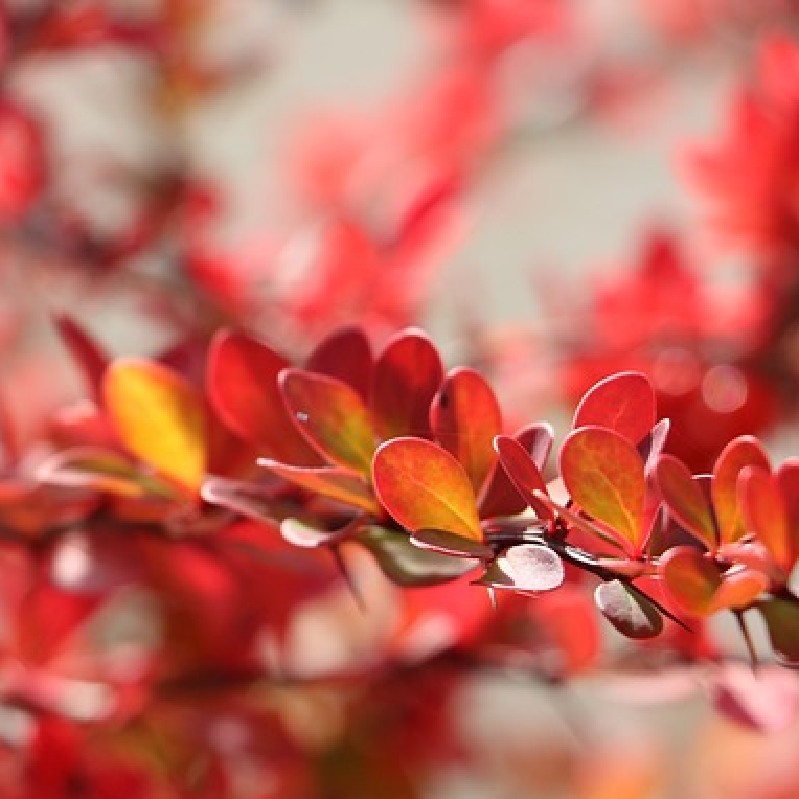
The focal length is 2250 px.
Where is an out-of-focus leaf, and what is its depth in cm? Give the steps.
Location: (157, 419)
Endpoints: (116, 360), (201, 482)
Size in the image = sqrt((201 - 116)^2 + (482 - 360)^2) = 149 px
Actual size ≈ 2.0 cm
Distance from the camera = focal length * actual size / size in the image = 2250 * 2.0 / 149 = 30.2 cm
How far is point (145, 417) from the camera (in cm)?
30.4
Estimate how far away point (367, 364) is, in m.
0.299
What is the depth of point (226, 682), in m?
0.395
